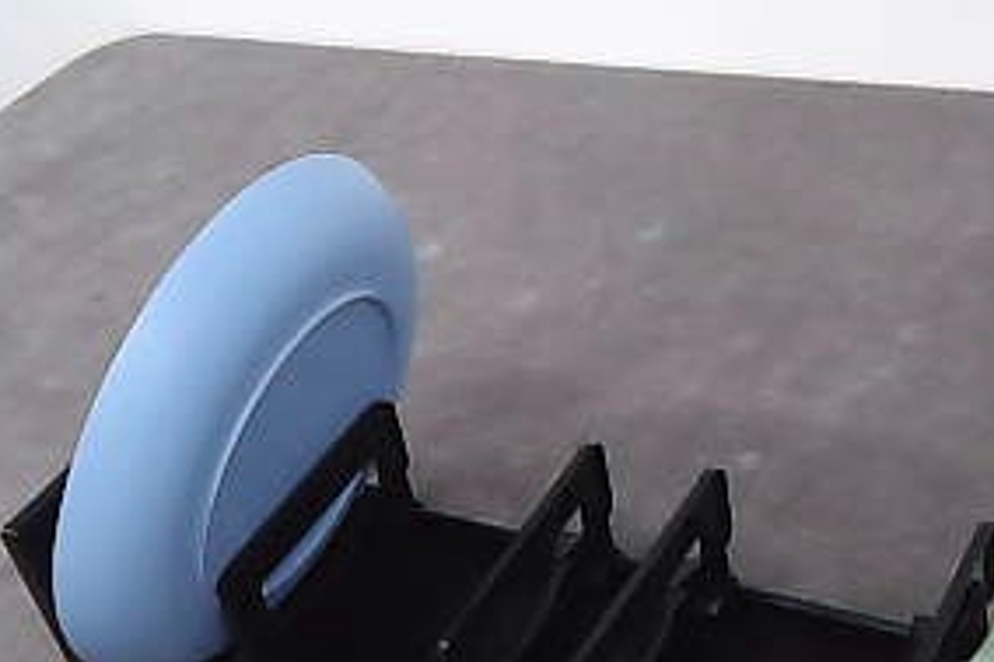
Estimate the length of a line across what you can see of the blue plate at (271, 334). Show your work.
True span: about 18.3 cm
Opposite edges: (71, 641), (379, 190)
Span in pixels = sqrt((379 - 71)^2 + (641 - 190)^2) = 546 px
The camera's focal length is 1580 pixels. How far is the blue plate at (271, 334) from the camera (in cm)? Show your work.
Depth = focal length * true span / span in pixels = 1580 * 18.3 / 546 = 53.0 cm
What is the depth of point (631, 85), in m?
0.896
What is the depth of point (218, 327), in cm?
48.1
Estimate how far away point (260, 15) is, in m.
1.076
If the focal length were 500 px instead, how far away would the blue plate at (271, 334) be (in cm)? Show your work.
Depth = focal length * true span / span in pixels = 500 * 18.3 / 546 = 16.8 cm
